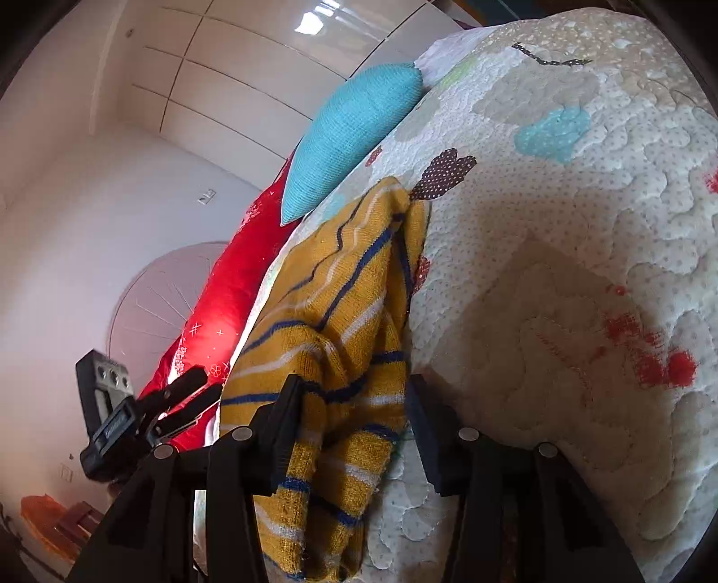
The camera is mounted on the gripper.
The estimated distance from the point at x=154, y=232 to the garment near x=332, y=323 is 2.00 m.
From where the picture was taken, the point at x=580, y=360 is about 0.06 m away.
Along the camera's viewing axis, the point at x=376, y=454 is 0.10 m out.
The Euclidean distance from the point at x=376, y=454 to the point at x=166, y=116 measures 2.89 m.
Between the garment near x=332, y=323 and the point at x=571, y=309, the lens is nearest to the point at x=571, y=309.
